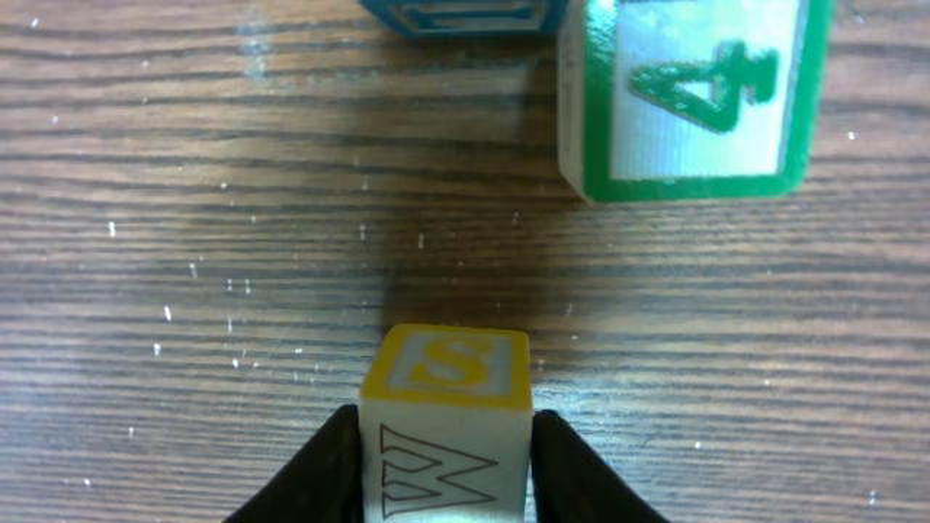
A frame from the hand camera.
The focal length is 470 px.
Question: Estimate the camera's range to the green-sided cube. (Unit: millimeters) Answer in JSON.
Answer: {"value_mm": 60}

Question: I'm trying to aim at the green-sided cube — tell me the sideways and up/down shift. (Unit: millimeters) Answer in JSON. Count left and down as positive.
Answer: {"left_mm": -30, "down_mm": -68}

